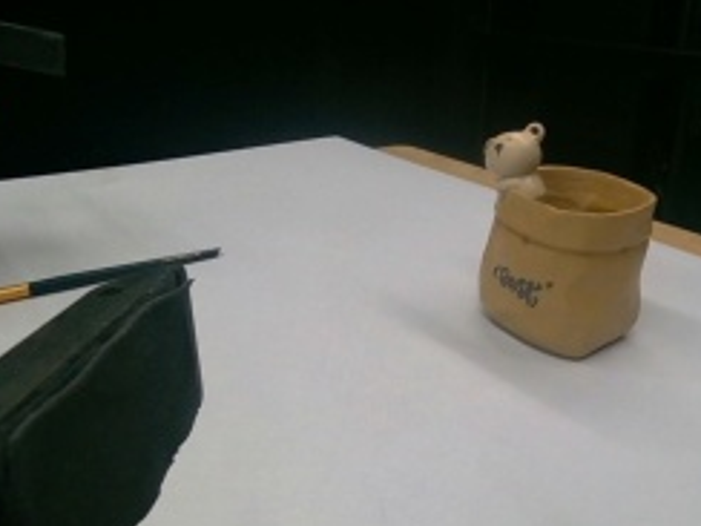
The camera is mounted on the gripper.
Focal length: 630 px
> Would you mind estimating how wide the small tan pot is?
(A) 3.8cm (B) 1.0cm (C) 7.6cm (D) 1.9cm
C
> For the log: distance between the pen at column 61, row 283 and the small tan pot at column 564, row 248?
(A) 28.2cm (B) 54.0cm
A
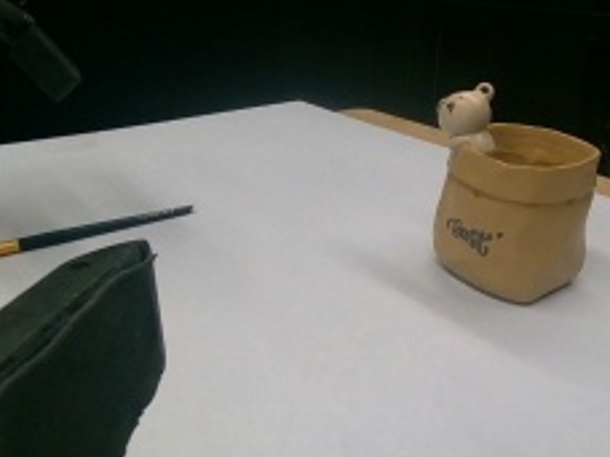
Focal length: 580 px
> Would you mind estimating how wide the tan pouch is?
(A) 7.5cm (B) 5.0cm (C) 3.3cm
A
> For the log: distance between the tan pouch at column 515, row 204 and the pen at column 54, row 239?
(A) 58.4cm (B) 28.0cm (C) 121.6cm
B
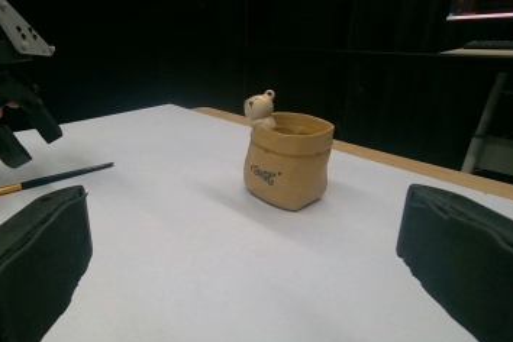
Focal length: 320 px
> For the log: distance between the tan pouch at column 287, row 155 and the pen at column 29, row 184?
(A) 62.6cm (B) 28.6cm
B
